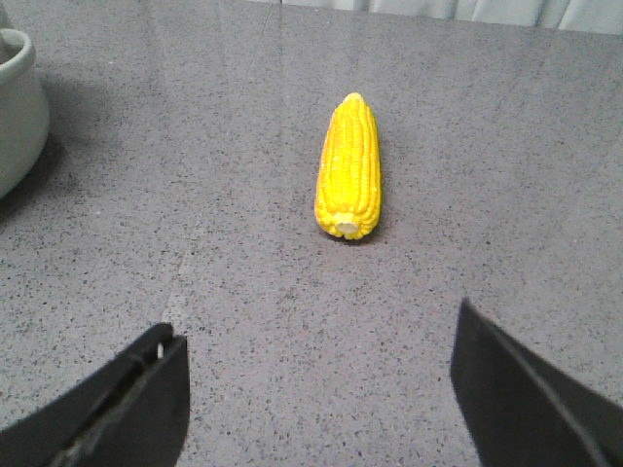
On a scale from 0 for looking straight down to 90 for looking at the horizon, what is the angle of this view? approximately 42°
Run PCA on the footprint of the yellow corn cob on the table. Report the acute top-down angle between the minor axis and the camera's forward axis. approximately 86°
